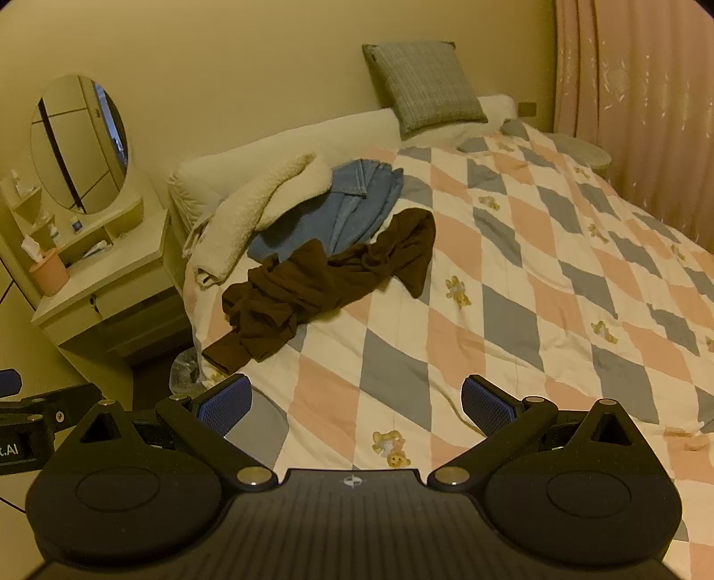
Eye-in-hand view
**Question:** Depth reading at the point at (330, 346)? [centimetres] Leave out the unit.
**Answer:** 61.6

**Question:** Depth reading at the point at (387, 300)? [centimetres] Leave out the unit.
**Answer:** 66.6

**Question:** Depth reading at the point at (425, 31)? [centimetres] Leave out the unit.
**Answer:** 102.1

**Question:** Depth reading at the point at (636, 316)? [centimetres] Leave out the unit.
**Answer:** 57.3

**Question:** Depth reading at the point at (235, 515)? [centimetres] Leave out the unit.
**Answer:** 4.5

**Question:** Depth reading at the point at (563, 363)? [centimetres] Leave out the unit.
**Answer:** 54.3

